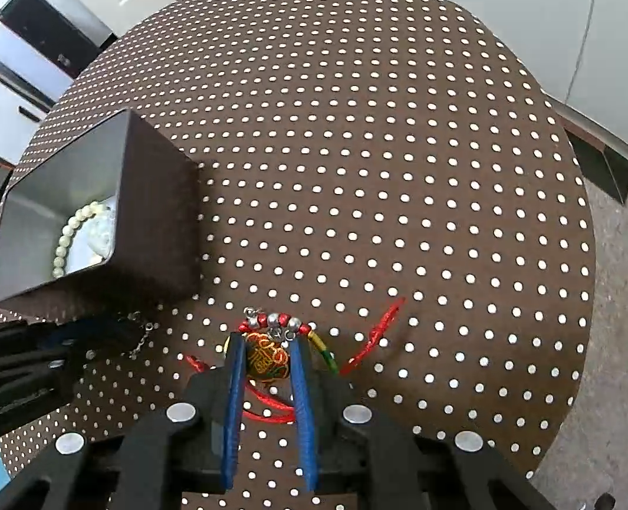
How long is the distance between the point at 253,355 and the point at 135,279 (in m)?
0.074

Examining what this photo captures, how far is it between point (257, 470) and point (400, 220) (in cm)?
13.8

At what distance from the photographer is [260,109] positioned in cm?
21.6

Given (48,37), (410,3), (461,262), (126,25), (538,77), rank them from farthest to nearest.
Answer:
(126,25), (48,37), (538,77), (410,3), (461,262)

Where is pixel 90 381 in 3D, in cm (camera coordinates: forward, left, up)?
(19.6, 14.4, -8.4)

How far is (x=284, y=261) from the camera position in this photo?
180 mm

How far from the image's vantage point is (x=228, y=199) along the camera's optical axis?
0.202 metres

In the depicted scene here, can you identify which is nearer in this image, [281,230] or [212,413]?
[212,413]

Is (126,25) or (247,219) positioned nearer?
(247,219)

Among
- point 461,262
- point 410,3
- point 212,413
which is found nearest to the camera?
point 212,413

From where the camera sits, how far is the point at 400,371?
150mm

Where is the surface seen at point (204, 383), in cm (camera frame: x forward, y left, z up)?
(8.8, 2.8, -3.4)

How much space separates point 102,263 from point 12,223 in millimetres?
143

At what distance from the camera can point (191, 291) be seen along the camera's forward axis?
0.188 metres

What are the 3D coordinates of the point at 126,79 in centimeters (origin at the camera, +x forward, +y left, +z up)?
(28.8, 17.6, 17.2)

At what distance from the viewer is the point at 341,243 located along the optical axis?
174 mm

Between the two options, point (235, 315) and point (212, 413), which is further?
point (235, 315)

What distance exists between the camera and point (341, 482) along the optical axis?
0.064 meters

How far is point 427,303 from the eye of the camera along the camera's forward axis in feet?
0.505

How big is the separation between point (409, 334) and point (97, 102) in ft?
1.145

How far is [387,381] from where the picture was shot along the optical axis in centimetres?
14.9

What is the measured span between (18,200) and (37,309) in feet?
0.288

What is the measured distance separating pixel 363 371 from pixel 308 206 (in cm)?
8.6
